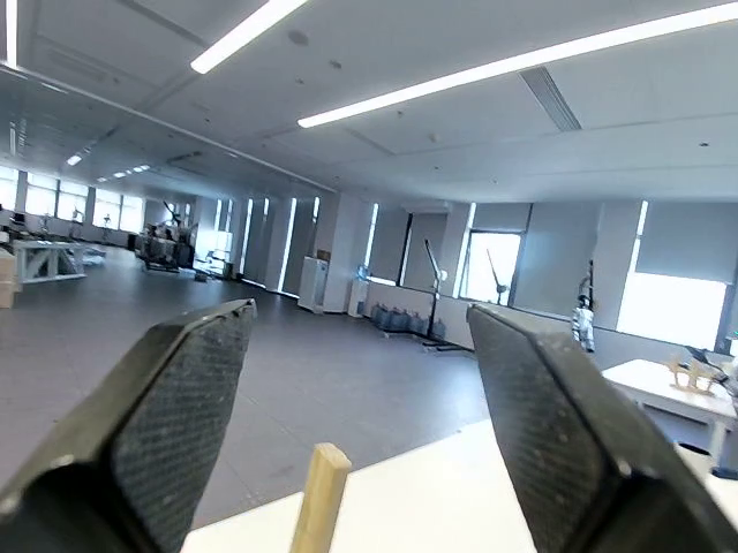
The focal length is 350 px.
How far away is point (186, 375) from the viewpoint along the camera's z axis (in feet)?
0.21

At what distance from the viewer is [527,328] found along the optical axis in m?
0.07

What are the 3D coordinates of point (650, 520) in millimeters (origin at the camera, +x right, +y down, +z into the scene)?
(37, 29, 45)

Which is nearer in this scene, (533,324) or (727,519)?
(727,519)

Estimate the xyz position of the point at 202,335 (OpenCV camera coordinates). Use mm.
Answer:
(-34, 8, 71)

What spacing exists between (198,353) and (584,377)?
7.1 centimetres

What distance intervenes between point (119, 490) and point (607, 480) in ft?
0.22

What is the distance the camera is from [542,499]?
0.204 feet

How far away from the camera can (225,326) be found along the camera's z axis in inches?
3.23

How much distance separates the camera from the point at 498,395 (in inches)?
3.11

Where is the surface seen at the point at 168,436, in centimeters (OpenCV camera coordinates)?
(-3.4, 2.4, 6.0)

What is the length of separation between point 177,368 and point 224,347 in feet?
0.06

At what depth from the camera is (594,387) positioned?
0.189 feet

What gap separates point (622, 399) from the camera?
0.183 feet

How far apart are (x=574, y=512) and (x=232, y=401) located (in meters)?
0.07

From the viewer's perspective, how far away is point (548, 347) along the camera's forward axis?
6.4 centimetres

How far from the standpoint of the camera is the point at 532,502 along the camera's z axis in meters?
0.07

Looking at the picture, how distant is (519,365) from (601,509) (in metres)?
0.03
